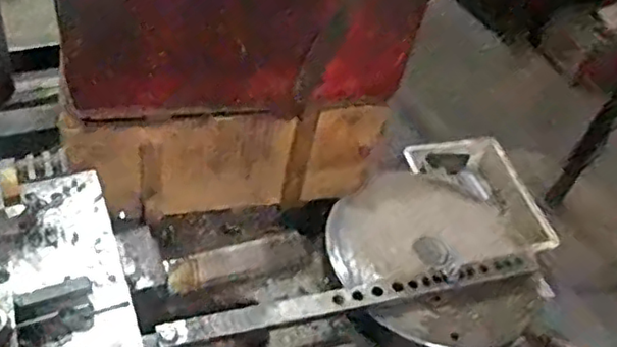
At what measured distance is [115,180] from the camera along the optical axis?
26.73 inches

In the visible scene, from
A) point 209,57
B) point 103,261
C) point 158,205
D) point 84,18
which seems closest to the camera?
point 103,261

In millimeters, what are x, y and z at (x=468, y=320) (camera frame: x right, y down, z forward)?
(128, 120, 570)

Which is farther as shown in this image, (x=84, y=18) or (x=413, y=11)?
(x=413, y=11)

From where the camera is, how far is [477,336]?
22.24 inches

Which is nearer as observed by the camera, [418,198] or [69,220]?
[69,220]

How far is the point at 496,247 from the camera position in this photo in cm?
61.8

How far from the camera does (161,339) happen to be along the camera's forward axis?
1.641 feet

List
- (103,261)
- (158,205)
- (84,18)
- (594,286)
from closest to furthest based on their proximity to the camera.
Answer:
(103,261) < (84,18) < (158,205) < (594,286)

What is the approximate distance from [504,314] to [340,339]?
13.8cm

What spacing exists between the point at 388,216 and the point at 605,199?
1.304 m

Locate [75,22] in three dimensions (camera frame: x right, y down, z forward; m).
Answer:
(-0.210, -0.136, 0.548)

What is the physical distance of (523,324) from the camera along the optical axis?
57.9 cm

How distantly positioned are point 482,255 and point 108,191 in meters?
0.383

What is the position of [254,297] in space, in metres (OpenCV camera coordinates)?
(-0.054, 0.114, 0.607)

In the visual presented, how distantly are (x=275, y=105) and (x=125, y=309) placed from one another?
290 millimetres

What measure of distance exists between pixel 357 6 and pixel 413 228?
0.214 metres

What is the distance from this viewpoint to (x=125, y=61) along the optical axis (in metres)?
0.590

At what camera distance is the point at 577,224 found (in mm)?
1765

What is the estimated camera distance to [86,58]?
57.6 centimetres

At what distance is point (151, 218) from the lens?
729mm

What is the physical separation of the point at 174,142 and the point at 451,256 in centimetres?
29.3
